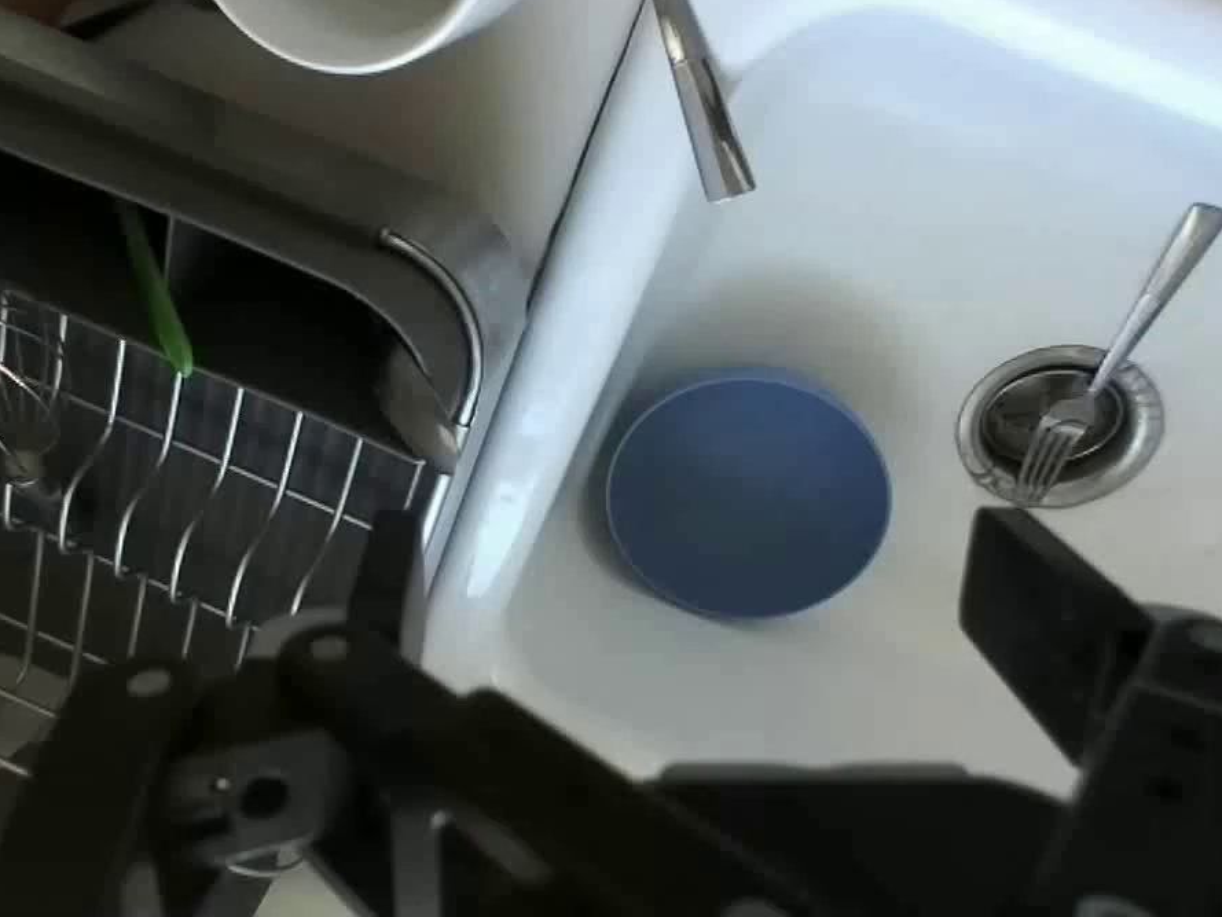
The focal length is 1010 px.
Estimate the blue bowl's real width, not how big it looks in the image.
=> Roughly 175 millimeters.
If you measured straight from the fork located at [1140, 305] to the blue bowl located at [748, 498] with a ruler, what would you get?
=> ~244 millimeters
